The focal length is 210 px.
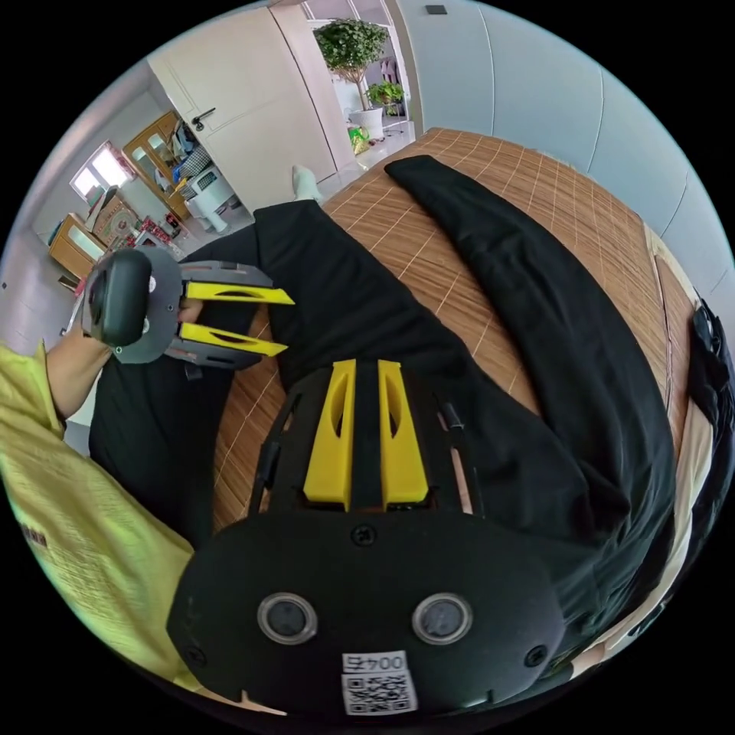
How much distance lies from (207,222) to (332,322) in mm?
2358

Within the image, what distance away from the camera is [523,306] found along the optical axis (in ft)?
0.656

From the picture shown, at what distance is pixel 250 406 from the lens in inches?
10.31

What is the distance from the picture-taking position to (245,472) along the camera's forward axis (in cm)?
24.1

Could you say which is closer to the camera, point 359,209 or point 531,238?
point 531,238

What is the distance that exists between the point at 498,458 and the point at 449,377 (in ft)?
0.307

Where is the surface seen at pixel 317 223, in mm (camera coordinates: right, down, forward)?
(-90, -254, 298)

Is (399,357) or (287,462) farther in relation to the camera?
(399,357)

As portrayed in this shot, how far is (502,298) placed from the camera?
21.0 cm

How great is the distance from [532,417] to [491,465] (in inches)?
2.44

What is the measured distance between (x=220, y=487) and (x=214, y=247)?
36.7 cm

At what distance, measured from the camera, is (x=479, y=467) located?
0.592 feet

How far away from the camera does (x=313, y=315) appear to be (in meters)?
0.252

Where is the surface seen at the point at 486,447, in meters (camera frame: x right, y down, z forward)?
(0.111, 0.069, 0.182)

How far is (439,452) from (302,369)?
0.664ft

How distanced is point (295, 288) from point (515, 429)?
0.311 m

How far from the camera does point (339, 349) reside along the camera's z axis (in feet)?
0.769

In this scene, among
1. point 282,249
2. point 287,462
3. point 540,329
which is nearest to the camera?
point 287,462

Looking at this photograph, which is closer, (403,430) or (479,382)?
(403,430)

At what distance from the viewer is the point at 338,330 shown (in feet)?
0.788

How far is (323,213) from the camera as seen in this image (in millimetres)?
305

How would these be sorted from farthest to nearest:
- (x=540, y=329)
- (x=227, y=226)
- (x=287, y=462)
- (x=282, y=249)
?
(x=227, y=226), (x=282, y=249), (x=540, y=329), (x=287, y=462)

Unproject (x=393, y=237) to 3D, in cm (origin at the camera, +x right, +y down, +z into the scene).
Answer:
(3.2, -20.4, 27.9)
